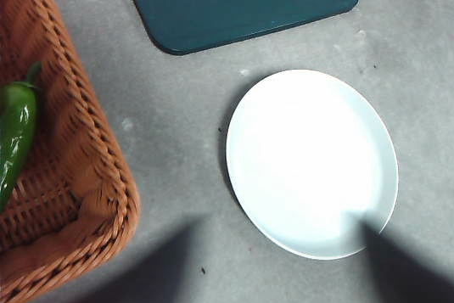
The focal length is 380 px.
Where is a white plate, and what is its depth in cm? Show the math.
Pixel: (310, 164)
Edge pixels: (244, 94), (362, 216)
Span in pixels = √((362 - 244)² + (216 - 94)²) = 170 px
Actual span ≈ 16.9 cm
Depth = focal length × actual span / span in pixels = 380 × 16.9 / 170 = 37.8 cm
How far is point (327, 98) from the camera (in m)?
0.42
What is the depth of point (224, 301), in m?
0.31
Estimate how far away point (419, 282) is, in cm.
8.0
